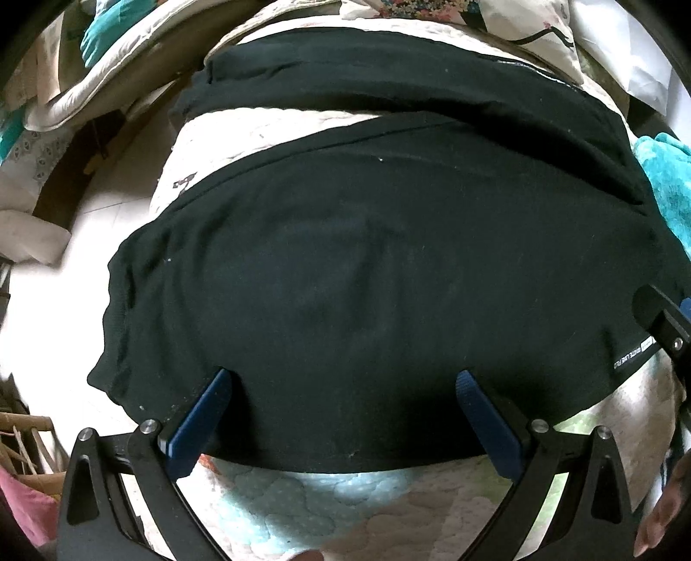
is the camera less than 3.8cm away from the spot at [289, 484] Nope
How far do you reckon the spot at [327, 319] is from the spot at [355, 262]? Give it in centimetres. ~2.8cm
At what distance from the camera does the spot at [497, 364] appear? Give it in centimetres. Around 10.5cm.
